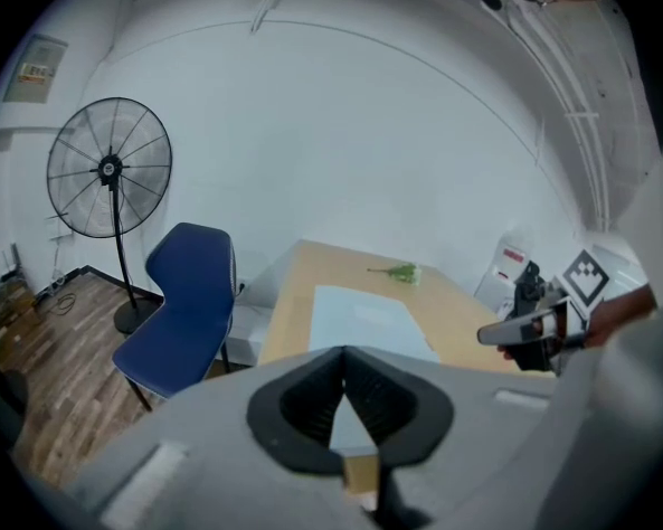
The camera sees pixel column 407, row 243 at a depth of 1.28 m.
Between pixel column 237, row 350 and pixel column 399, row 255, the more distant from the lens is pixel column 399, row 255.
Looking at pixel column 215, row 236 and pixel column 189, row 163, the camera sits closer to pixel column 215, row 236.
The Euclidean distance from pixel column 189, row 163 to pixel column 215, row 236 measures 0.72 m.
